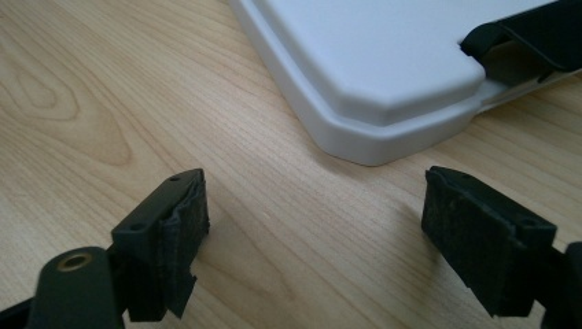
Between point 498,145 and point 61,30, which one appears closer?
point 498,145

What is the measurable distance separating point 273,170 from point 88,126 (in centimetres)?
8.2

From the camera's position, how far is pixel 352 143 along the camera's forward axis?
0.351 ft

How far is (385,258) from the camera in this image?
0.10 metres

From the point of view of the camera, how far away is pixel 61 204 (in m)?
0.11

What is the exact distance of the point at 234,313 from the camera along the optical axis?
9.0 cm

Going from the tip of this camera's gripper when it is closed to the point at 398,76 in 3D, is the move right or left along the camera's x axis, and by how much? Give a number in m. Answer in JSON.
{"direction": "right", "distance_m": 0.027}

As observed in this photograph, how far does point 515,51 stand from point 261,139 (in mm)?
110

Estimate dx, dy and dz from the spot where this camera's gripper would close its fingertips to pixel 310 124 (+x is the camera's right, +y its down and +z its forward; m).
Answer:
(-0.001, -0.022, 0.005)

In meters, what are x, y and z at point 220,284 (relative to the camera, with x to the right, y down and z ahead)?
(-0.022, 0.038, 0.095)

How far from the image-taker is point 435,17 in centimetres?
11.5

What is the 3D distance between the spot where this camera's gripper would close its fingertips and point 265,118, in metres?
0.04

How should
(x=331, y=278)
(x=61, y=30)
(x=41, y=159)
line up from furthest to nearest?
(x=61, y=30), (x=41, y=159), (x=331, y=278)

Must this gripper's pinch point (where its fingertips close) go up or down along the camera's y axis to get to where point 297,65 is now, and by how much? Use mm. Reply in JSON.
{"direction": "up", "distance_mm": 45}

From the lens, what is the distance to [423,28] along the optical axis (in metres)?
0.11

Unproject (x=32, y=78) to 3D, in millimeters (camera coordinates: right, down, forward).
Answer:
(-121, -40, 139)

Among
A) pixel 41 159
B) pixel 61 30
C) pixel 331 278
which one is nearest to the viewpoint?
pixel 331 278

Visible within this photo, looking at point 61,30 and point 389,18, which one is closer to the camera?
point 389,18

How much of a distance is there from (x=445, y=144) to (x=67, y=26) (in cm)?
19.7

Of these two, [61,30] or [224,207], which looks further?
[61,30]

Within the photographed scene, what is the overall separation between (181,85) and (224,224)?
0.07 m

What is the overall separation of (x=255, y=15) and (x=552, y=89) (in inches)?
5.59

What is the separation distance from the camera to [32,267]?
0.317 ft

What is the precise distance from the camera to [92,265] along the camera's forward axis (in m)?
0.06

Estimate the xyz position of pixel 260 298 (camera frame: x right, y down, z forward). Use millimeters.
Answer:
(-9, 42, 93)

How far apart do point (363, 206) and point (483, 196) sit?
44 millimetres

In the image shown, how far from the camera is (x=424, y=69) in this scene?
101mm
